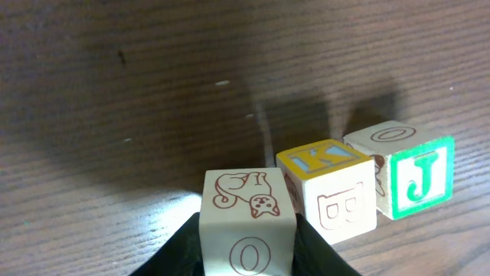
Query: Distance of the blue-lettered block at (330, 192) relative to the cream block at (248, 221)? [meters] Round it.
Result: 0.03 meters
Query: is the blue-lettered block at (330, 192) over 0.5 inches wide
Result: yep
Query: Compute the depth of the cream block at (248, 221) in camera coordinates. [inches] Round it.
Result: 3 inches
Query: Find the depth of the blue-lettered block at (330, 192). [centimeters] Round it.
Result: 9 centimeters
